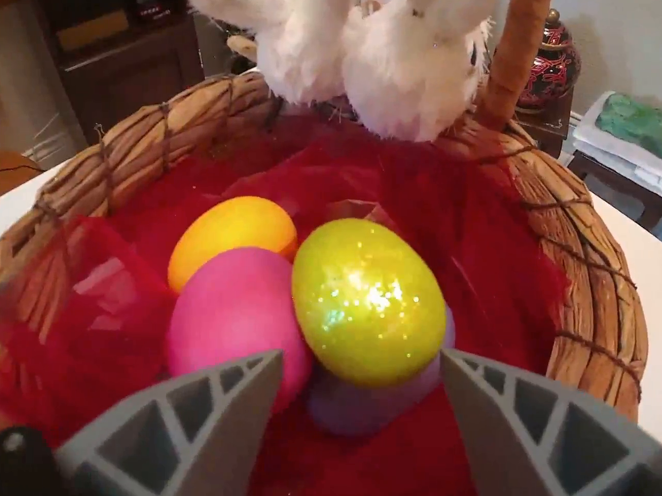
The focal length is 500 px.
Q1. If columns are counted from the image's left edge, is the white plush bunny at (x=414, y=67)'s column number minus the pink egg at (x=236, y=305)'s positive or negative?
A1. positive

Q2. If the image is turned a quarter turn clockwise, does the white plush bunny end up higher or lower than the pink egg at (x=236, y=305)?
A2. lower

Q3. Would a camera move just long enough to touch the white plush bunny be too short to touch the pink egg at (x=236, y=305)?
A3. no

